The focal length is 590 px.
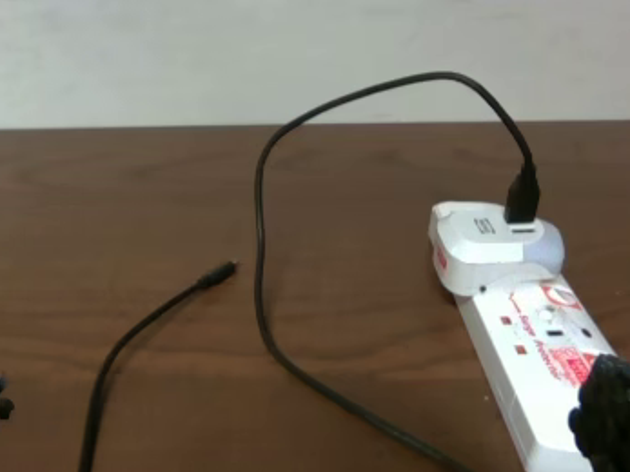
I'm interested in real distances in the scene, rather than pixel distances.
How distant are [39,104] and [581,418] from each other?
24.02 inches

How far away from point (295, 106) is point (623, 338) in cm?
37.3

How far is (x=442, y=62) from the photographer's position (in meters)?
0.593

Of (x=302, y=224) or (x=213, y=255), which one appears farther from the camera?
(x=302, y=224)

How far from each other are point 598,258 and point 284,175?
0.833 feet

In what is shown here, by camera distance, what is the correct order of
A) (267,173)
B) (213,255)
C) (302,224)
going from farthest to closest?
1. (267,173)
2. (302,224)
3. (213,255)

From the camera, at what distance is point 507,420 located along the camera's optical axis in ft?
0.995

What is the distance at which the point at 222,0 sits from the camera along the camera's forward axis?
0.543 m

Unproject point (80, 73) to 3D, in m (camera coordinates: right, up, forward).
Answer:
(-0.237, 0.164, 0.571)

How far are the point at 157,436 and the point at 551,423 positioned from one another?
18.7 cm

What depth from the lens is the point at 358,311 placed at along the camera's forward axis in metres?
0.375

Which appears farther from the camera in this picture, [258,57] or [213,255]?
[258,57]

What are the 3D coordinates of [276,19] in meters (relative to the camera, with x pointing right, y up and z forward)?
(-0.037, 0.209, 0.557)

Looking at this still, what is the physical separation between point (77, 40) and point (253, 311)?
0.356 m

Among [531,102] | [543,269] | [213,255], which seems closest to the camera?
[543,269]

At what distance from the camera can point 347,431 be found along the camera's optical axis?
0.987 feet

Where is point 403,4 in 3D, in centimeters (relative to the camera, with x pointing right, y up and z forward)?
(8.4, 22.1, 55.9)

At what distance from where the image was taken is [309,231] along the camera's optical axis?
0.450 m

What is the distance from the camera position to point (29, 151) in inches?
21.99

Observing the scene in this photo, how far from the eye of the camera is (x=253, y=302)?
0.381 metres

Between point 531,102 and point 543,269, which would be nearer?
point 543,269

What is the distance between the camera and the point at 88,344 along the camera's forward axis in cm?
34.7

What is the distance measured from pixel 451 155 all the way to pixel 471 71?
0.106m
